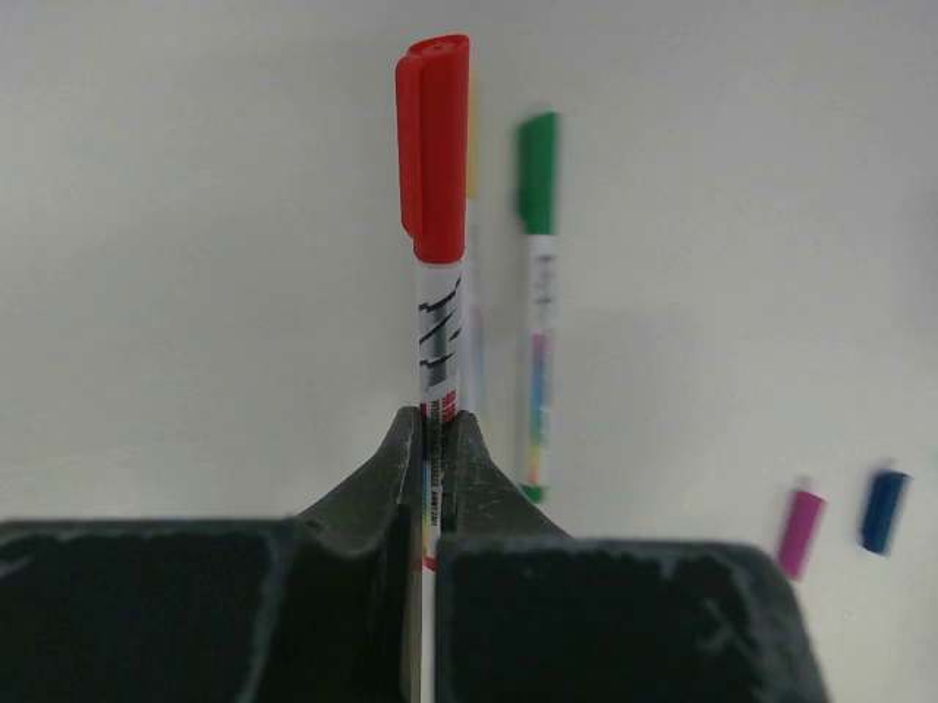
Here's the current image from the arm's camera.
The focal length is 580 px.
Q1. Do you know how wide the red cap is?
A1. From the image, the width of the red cap is estimated at 12 millimetres.

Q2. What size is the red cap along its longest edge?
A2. In the real world, the longest dimension of the red cap is about 41 millimetres.

